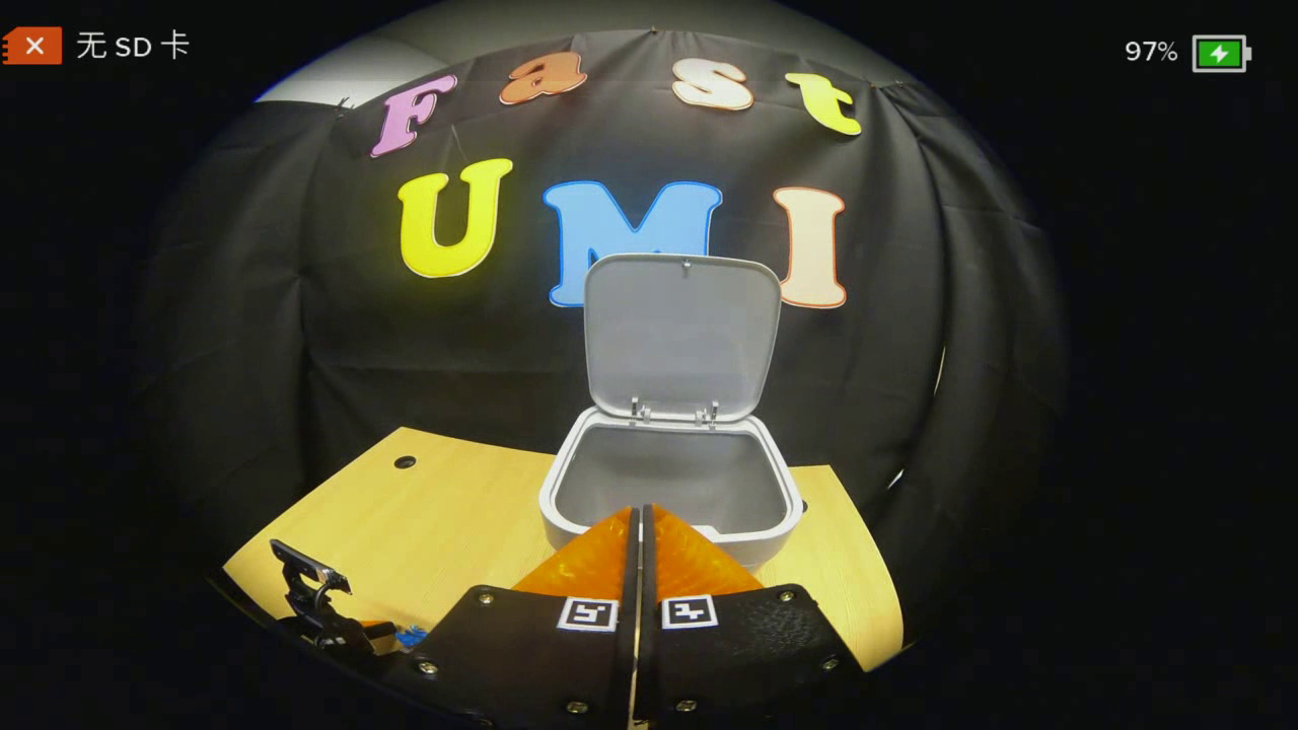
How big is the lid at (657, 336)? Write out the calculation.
True size ≈ 19.3 cm
Edges: (586, 335), (775, 338)
Apparent size = √((775 - 586)² + (338 - 335)²) = 189 px
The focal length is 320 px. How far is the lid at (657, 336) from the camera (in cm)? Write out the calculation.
Depth = focal length · true size / apparent size = 320 · 19.3 / 189 = 32.7 cm
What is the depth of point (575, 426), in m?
0.320
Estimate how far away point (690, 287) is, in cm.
28.9
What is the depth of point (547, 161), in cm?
47.9
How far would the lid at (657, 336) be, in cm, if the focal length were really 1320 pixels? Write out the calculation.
Depth = focal length · true size / apparent size = 1320 · 19.3 / 189 = 134.8 cm
